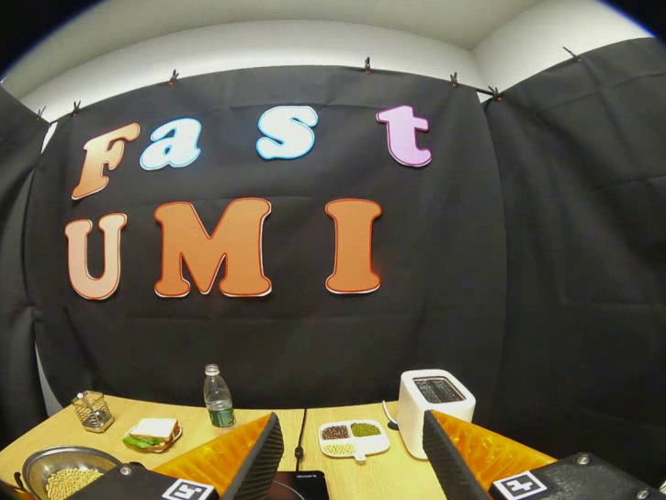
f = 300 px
the spot at pixel (x=380, y=71)-the spot at pixel (x=242, y=214) closer to camera ... The spot at pixel (x=242, y=214).
distance from camera to the spot at pixel (x=440, y=186) ... 37.6in.
farther one between the spot at pixel (x=404, y=188) and the spot at pixel (x=165, y=439) ... The spot at pixel (x=404, y=188).
distance from camera to the spot at pixel (x=482, y=292) ... 36.4in.
the spot at pixel (x=181, y=316) depth ... 32.1in.
